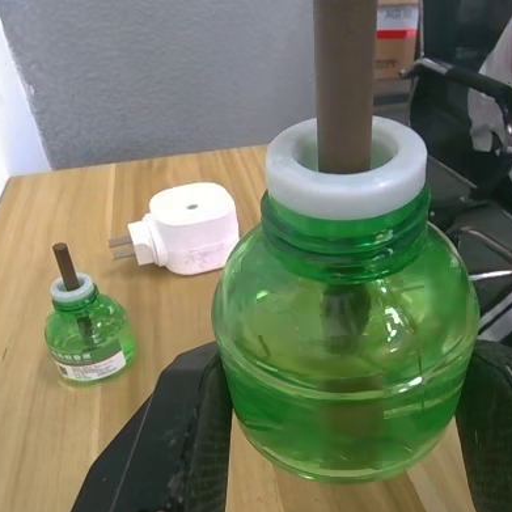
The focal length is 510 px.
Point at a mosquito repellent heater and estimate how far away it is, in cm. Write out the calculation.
Position in the image: (182, 227)
Edge pixels: (128, 228), (237, 228)
Span in pixels = 237 - 128 = 109 px
Real span: about 7.2 cm
Depth = focal length * real span / span in pixels = 510 * 7.2 / 109 = 33.7 cm
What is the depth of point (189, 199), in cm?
34.6
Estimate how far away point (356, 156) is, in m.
0.066
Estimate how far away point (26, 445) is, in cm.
24.5
